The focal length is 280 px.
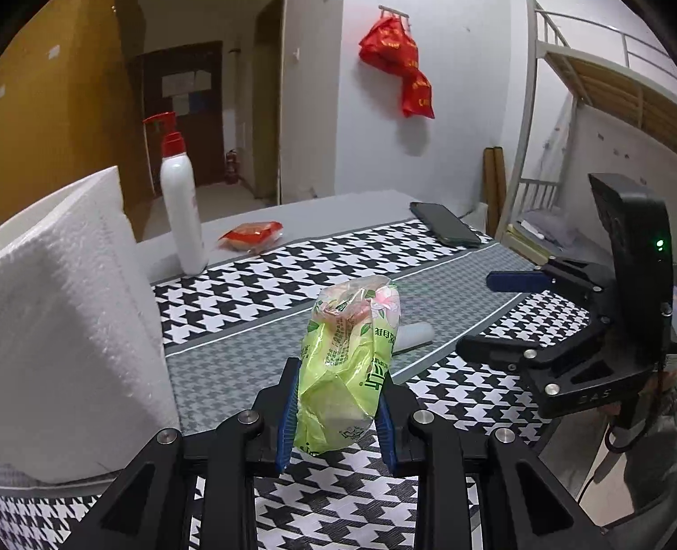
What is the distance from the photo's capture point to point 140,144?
89.39 inches

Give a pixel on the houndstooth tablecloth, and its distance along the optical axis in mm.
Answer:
[333, 510], 118 mm

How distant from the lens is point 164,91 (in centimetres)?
234.5

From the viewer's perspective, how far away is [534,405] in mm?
174

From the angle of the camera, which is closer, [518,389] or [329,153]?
[518,389]

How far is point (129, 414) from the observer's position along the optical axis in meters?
0.10

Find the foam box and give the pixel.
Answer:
(60,313)

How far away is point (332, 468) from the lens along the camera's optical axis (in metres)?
0.14

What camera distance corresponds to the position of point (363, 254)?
0.36m

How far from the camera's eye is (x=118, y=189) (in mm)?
164

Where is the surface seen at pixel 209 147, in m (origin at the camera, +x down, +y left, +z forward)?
(-1.722, 1.705, 3.096)

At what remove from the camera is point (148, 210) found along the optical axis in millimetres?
2461

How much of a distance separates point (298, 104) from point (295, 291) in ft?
5.37

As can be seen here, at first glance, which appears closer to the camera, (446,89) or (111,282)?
(111,282)

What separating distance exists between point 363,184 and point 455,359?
1.38 meters

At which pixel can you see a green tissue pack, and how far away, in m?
[348, 367], 0.099 m

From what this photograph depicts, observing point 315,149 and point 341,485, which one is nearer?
point 341,485

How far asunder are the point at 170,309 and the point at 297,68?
1.75 m

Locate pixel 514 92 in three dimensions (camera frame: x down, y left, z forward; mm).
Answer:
(-1571, -1475, 1575)

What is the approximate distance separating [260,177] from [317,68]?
1.61 metres
